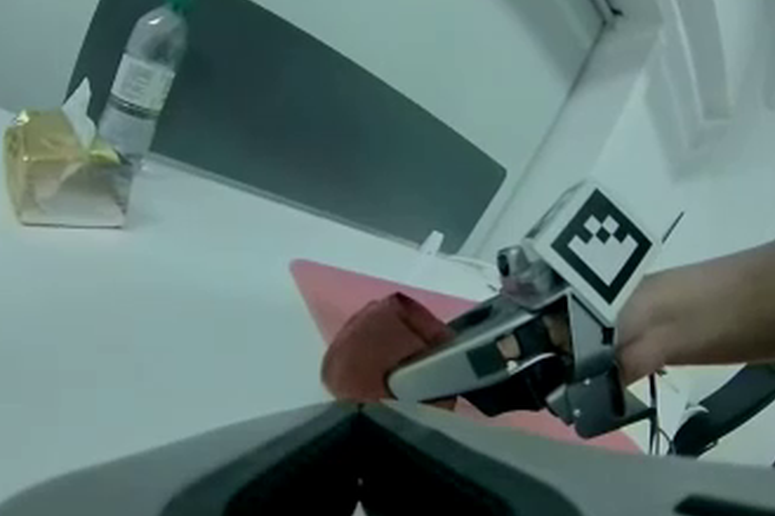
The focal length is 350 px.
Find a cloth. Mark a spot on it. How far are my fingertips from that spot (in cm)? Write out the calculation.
Where the fingertips would meet: pixel (386, 397), depth ≈ 11.0 cm
Cloth: pixel (378, 335), depth ≈ 22.3 cm
Ahead = object depth - fingertip depth = 22.3 - 11.0 = 11.3 cm
Right of the fingertips ≈ 0.2 cm
Down from the fingertips ≈ 1.2 cm
Straight-line distance = √(ahead² + right² + down²) = √(11.3² + 0.2² + 1.2²) = 11.4 cm
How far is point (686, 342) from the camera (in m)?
0.178
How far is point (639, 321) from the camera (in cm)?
18.6
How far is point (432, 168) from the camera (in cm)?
67.2
